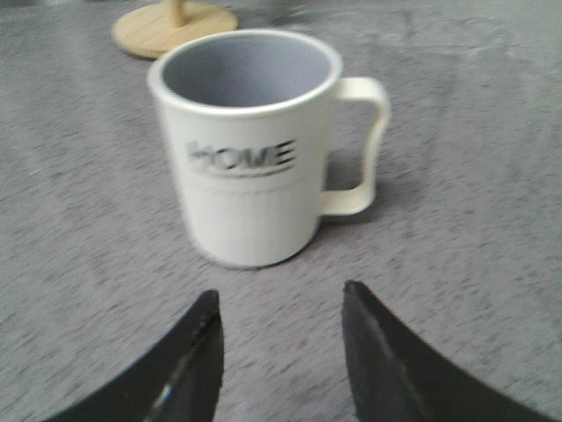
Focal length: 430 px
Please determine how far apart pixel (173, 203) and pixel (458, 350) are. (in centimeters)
17.8 centimeters
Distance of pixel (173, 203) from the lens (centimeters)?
27.2 centimeters
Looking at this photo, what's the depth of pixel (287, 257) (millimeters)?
236 millimeters
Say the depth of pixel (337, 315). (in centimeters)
21.0 centimeters
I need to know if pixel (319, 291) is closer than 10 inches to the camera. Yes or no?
Yes
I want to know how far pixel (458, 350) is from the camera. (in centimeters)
19.5 centimeters
